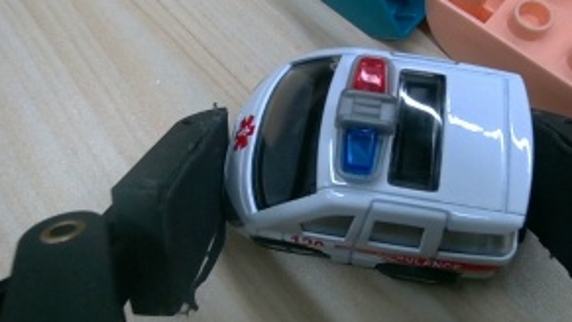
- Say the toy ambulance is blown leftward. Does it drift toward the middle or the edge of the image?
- The middle.
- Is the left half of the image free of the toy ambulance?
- Yes.
